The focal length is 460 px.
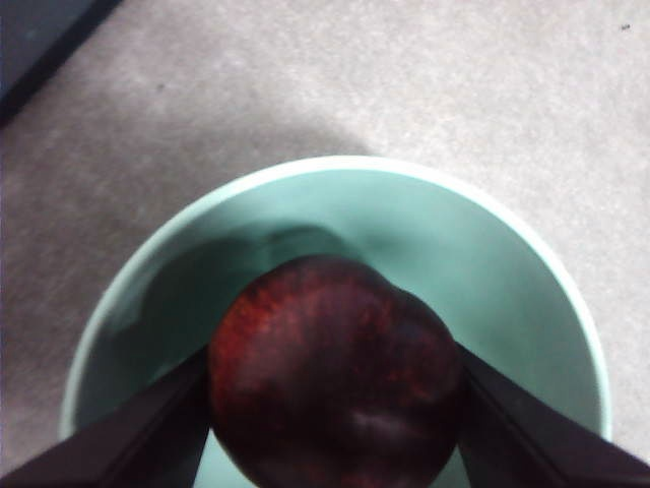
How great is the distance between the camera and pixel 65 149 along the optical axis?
14.9 cm

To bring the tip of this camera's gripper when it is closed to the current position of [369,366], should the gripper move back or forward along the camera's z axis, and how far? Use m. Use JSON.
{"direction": "back", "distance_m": 0.028}

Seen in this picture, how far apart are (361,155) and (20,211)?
112 millimetres

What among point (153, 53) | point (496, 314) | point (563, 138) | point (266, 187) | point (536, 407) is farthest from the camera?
point (563, 138)

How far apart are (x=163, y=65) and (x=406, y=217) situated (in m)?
0.097

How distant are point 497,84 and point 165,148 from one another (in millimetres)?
122

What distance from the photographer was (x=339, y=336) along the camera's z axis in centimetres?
9.6

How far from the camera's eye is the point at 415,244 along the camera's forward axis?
140 mm

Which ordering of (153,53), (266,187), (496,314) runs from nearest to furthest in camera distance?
(266,187) < (496,314) < (153,53)

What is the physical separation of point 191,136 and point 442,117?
0.089 meters

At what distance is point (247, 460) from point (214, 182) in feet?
0.300

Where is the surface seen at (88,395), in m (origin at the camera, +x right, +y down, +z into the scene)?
(-0.051, 0.032, 0.097)

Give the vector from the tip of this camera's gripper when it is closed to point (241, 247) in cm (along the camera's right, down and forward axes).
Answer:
(-2.7, -2.9, 1.0)

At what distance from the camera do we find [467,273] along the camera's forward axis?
0.134 meters

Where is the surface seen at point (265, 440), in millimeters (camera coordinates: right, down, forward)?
(-14, 40, 95)

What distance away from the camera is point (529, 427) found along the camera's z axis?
8.0 centimetres

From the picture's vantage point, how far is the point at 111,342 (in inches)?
4.01

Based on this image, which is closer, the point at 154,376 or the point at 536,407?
the point at 536,407

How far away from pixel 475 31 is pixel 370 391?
14.3 centimetres

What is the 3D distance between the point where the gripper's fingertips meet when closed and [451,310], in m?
0.045

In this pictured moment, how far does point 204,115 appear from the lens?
0.513ft

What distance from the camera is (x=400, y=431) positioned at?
3.71 inches

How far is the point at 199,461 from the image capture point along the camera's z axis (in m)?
0.109

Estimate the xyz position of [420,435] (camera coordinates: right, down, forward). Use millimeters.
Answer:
(18, 39, 95)

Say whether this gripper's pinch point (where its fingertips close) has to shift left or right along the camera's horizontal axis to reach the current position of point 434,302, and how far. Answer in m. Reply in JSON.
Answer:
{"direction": "right", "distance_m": 0.033}

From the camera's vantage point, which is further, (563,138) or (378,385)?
(563,138)

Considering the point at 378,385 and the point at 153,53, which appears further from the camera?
the point at 153,53
